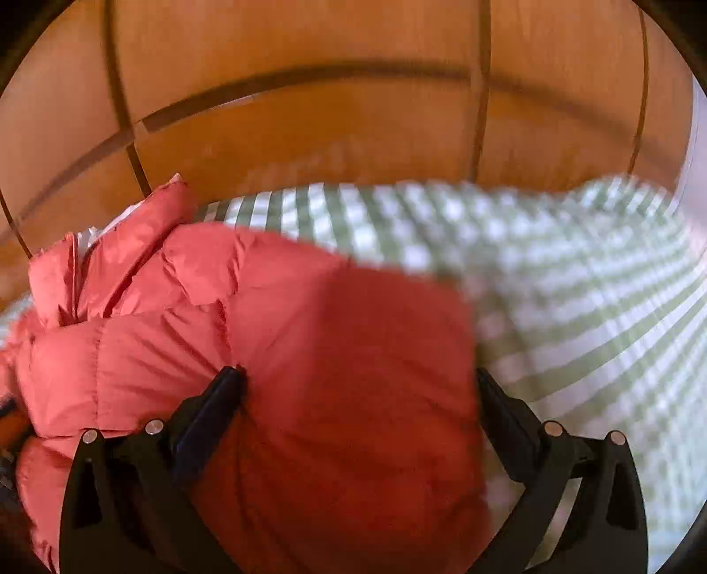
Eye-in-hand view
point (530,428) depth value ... 6 centimeters
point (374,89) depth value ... 19 centimeters
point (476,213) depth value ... 24 centimeters
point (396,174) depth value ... 26 centimeters
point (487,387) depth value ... 10 centimeters
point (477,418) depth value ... 10 centimeters
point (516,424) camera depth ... 7 centimeters
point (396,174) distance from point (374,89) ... 10 centimeters
